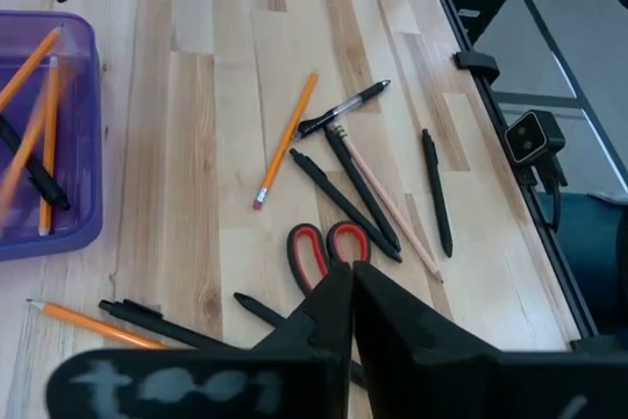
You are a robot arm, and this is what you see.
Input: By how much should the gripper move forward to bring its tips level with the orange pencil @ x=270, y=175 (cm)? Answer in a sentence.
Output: In the pointing direction, the distance still to close between the jaws and the orange pencil @ x=270, y=175 is 23.5 centimetres.
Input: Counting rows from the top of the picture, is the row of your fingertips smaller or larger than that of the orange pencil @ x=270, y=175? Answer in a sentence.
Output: The row number is larger for the fingertips.
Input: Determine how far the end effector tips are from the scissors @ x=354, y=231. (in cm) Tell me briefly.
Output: Distance from the fingertips to the scissors @ x=354, y=231: 22.6 centimetres.
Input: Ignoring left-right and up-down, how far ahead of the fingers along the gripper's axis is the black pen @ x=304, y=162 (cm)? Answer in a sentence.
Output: Along the gripper's pointing direction, the black pen @ x=304, y=162 lies ahead of the fingertips by 25.2 centimetres.
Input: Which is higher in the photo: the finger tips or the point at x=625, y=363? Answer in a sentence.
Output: In the photo, the finger tips appear higher than the point at x=625, y=363.
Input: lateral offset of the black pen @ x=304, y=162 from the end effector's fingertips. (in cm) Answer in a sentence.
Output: The sideways correction needed to align the end effector with the black pen @ x=304, y=162 is 2.7 centimetres to the left.
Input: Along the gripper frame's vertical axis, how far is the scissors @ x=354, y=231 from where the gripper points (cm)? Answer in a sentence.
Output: In the gripper frame, the vertical correction needed to align with the scissors @ x=354, y=231 is 7.4 centimetres down.
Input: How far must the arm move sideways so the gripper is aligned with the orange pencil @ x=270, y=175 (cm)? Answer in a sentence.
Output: The off-center distance of the orange pencil @ x=270, y=175 from the gripper centerline is 5.7 centimetres to the left.
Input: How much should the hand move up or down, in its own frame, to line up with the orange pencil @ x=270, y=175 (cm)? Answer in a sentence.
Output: In the gripper's frame, the vertical correction needed to align with the orange pencil @ x=270, y=175 is 2.9 centimetres down.
